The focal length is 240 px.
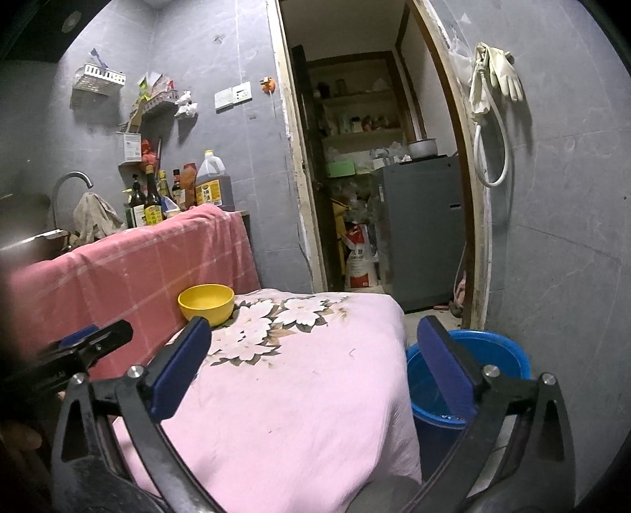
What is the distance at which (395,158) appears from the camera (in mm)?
1912

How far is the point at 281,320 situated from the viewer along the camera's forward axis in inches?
19.24

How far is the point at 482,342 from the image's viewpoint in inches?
15.88

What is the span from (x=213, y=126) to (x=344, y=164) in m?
1.279

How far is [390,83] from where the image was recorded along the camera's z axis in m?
1.760

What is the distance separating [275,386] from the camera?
11.92 inches

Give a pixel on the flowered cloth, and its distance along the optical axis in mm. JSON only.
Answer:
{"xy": [316, 371], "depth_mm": 322}

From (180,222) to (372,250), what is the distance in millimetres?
1517

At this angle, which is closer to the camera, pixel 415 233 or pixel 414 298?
pixel 415 233

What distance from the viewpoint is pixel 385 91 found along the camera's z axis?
1771 mm

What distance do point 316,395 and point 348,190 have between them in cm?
183.8

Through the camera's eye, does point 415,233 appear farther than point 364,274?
No

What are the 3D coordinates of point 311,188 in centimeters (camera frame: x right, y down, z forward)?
(0.1, -24.4, 92.6)

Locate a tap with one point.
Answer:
(81,175)

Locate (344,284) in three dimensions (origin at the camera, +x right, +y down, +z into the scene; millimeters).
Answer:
(266, 262, 1888)

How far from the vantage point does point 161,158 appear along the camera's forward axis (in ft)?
3.109

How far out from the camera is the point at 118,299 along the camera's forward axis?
0.329m

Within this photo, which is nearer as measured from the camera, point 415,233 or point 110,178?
point 110,178

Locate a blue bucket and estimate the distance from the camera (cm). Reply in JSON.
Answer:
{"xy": [493, 355], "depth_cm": 37.2}

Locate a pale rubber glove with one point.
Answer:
(501, 75)

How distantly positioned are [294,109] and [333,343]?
843 mm
